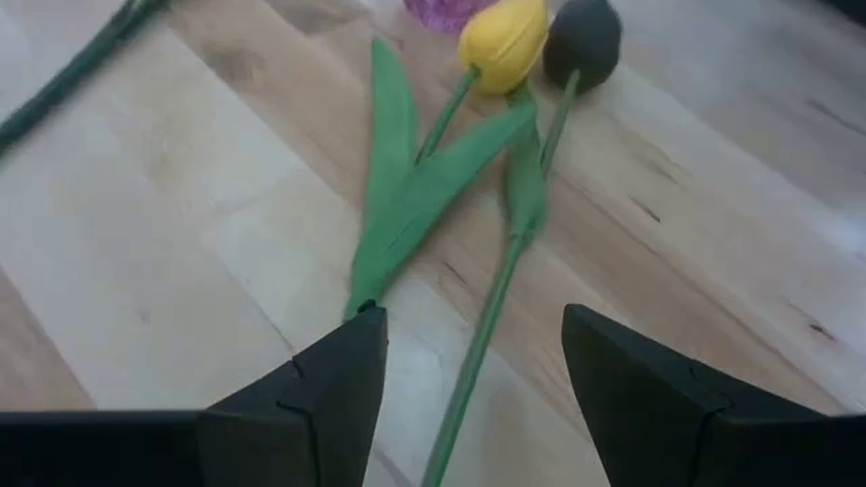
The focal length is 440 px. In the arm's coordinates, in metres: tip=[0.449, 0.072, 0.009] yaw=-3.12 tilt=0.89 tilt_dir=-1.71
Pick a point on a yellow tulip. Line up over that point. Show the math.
Yellow tulip: pixel (504, 35)
Going straight down, the gripper lands at: (450, 351)
Offset right in the image ≈ 0.018 m
Offset up in the image ≈ 0.124 m
Image right, in the arm's axes = (cos(yaw), sin(yaw)) = (cos(-3.12), sin(-3.12)) = (-1.000, -0.022)
Image up, in the arm's axes = (-sin(yaw), cos(yaw)) = (0.022, -1.000)
Move = offset right * image right + offset up * image up = 0.018 * (-1.000, -0.022) + 0.124 * (0.022, -1.000) = (-0.015, -0.124) m
Target = tip + move = (0.449, 0.072) + (-0.015, -0.124) = (0.434, -0.052) m
Length of the move = sqrt((-0.015)^2 + (-0.124)^2) = 0.125 m
Lined up before the move (within 0.02 m)? 0.125 >= 0.02, so no
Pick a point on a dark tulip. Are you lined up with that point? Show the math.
Dark tulip: pixel (582, 48)
Going straight down, the gripper lands at: (450, 351)
Offset right in the image ≈ 0.057 m
Offset up in the image ≈ 0.135 m
Image right, in the arm's axes = (cos(yaw), sin(yaw)) = (cos(-3.12), sin(-3.12)) = (-1.000, -0.022)
Image up, in the arm's axes = (-sin(yaw), cos(yaw)) = (0.022, -1.000)
Move = offset right * image right + offset up * image up = 0.057 * (-1.000, -0.022) + 0.135 * (0.022, -1.000) = (-0.054, -0.136) m
Target = tip + move = (0.449, 0.072) + (-0.054, -0.136) = (0.395, -0.064) m
Length of the move = sqrt((-0.054)^2 + (-0.136)^2) = 0.146 m
Lined up (within 0.02 m)? 0.146 >= 0.02, so no
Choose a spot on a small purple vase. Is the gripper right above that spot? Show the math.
Small purple vase: pixel (440, 20)
Going straight down, the gripper lands at: (450, 351)
Offset right in the image ≈ -0.002 m
Offset up in the image ≈ 0.167 m
Image right, in the arm's axes = (cos(yaw), sin(yaw)) = (cos(-3.12), sin(-3.12)) = (-1.000, -0.022)
Image up, in the arm's axes = (-sin(yaw), cos(yaw)) = (0.022, -1.000)
Move = offset right * image right + offset up * image up = -0.002 * (-1.000, -0.022) + 0.167 * (0.022, -1.000) = (0.006, -0.167) m
Target = tip + move = (0.449, 0.072) + (0.006, -0.167) = (0.455, -0.095) m
Length of the move = sqrt(0.006^2 + (-0.167)^2) = 0.167 m
Lined up (within 0.02 m)? 0.167 >= 0.02, so no
